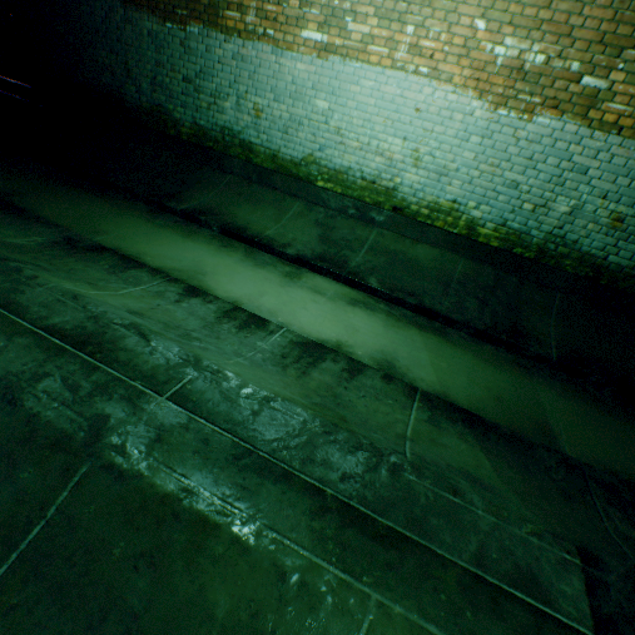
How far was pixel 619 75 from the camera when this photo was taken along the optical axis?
14.9ft

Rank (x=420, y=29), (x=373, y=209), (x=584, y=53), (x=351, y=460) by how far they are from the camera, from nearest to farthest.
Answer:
(x=351, y=460) → (x=584, y=53) → (x=420, y=29) → (x=373, y=209)

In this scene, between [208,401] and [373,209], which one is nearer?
[208,401]

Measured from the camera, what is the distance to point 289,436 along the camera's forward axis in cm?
203

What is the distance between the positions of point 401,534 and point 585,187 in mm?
5039

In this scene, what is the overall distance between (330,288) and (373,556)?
3507mm

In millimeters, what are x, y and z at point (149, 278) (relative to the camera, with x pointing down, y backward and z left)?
(-358, -3678, 1581)

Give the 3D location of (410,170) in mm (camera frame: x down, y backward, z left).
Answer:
(-2008, -5680, -1257)

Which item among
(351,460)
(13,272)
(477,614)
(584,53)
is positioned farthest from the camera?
(584,53)

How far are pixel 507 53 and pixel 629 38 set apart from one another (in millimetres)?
1112

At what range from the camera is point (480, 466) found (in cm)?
263

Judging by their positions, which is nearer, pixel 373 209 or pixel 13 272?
pixel 13 272

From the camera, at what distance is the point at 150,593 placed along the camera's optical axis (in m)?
1.40

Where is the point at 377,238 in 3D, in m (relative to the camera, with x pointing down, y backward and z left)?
(-1.11, -5.81, -0.84)

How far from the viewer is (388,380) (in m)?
3.31

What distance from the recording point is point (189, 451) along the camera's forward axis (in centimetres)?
178

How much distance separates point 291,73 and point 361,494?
5.79m

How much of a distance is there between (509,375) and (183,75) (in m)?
6.35

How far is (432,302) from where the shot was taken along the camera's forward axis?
4944mm

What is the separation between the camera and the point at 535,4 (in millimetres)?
4521

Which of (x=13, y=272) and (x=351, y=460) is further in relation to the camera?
(x=13, y=272)

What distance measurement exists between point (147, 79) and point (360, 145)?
379cm

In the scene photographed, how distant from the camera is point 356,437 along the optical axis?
2.15 m
